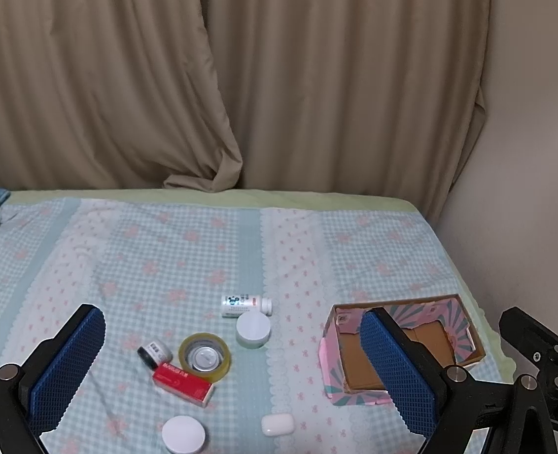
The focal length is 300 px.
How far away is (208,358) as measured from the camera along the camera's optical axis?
1.740 ft

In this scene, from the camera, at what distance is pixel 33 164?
0.900 m

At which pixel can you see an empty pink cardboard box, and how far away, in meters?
(347, 389), 0.442 meters

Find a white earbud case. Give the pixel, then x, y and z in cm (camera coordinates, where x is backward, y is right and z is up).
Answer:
(277, 425), at (-45.5, 1.0, -34.8)

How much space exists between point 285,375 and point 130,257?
51.1cm

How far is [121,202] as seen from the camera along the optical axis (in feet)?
3.106

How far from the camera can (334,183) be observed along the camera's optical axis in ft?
3.553

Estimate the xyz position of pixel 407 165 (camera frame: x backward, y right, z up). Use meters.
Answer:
(-1.032, 0.480, 0.223)

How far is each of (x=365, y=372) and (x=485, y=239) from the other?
2.290 ft

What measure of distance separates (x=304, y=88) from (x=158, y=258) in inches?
26.37

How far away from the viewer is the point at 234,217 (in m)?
0.959

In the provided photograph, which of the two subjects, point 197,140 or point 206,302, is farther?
point 197,140

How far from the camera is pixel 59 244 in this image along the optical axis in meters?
0.735

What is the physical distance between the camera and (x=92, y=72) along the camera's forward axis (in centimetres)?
76.3

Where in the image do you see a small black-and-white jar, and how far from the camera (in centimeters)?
(154, 353), 49.9 centimeters

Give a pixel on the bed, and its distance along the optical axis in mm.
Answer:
(145,256), 763 mm

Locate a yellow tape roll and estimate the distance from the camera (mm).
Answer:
(204, 357), 531 mm

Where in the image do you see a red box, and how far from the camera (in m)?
[183, 382], 0.471 m

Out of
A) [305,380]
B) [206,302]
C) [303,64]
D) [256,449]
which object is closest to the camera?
[256,449]

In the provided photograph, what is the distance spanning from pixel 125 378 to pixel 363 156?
967 millimetres

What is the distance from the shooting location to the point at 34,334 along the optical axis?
49.1 centimetres

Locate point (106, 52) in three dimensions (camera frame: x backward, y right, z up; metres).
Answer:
(-0.706, -0.506, 0.547)

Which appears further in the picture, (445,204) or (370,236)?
(445,204)
